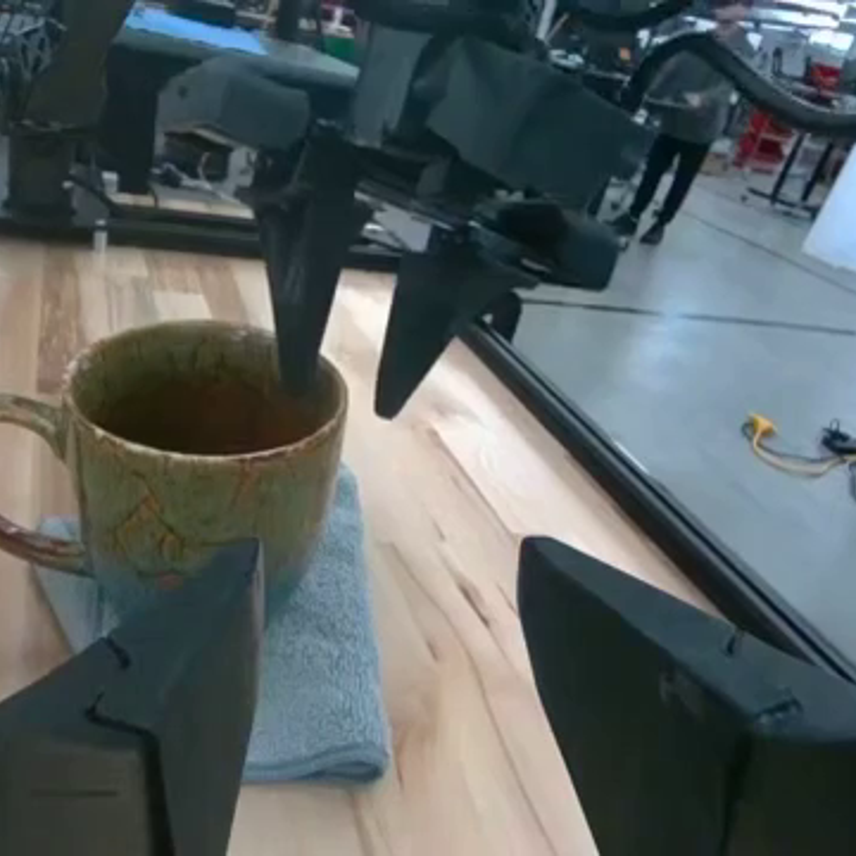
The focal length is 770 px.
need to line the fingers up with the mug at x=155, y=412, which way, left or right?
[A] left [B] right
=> A
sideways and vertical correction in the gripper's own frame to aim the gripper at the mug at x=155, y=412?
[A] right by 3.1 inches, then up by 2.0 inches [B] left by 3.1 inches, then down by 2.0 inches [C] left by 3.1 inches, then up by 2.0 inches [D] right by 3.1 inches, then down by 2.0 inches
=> B
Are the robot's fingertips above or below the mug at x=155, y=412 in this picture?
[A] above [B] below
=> B
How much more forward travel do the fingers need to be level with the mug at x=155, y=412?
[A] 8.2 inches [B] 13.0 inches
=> A
